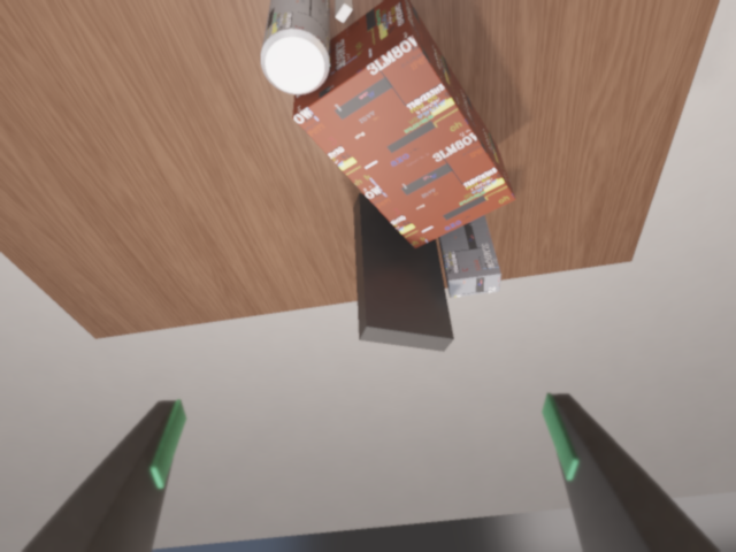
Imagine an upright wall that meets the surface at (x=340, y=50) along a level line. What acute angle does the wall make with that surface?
About 0 deg
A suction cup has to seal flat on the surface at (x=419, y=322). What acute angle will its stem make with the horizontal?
About 0 deg
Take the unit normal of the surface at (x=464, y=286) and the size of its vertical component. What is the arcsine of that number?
About 90 deg
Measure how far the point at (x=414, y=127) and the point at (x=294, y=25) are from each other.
About 15.0 cm
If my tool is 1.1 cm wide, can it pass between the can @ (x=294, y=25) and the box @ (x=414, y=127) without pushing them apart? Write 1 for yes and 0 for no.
1
